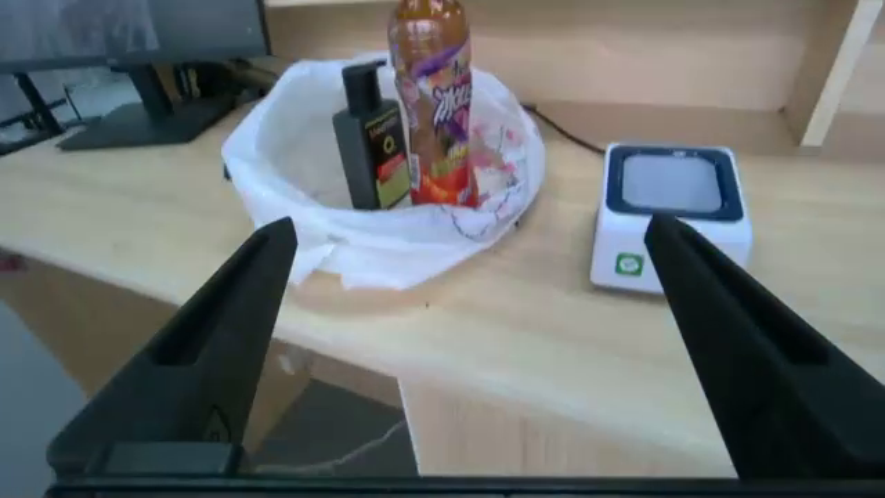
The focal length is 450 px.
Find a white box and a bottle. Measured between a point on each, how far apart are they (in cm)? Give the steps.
White box: pixel (674, 180), depth: about 33.5 cm
Bottle: pixel (429, 33), depth: about 32.4 cm
Gap across the image: about 21.0 cm
Depth gap = 33.5 - 32.4 = 1.1 cm
Total distance = sqrt(gap across the image^2 + depth gap^2) = sqrt(21.0^2 + 1.1^2) = 21.0 cm
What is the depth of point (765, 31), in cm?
52.2
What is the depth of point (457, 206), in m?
0.396
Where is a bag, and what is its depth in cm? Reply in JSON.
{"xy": [392, 248], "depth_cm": 36.0}
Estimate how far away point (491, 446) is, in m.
0.341
